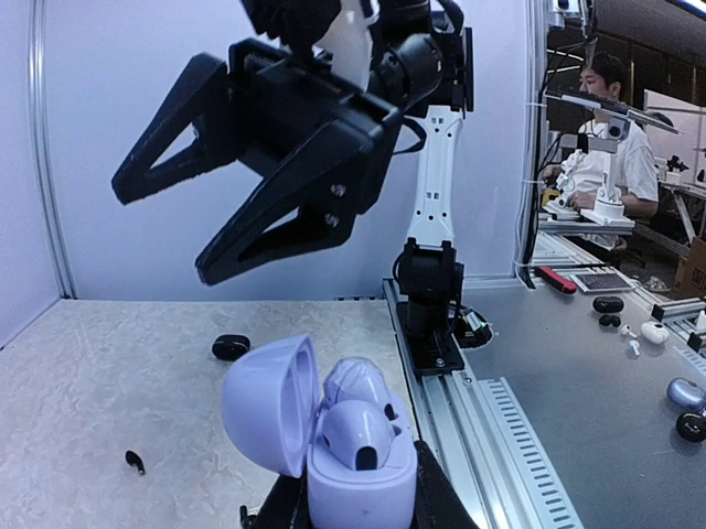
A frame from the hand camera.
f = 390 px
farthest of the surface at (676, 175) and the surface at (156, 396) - the surface at (676, 175)
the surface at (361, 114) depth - 15.8 cm
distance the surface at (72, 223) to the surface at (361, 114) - 83.9 cm
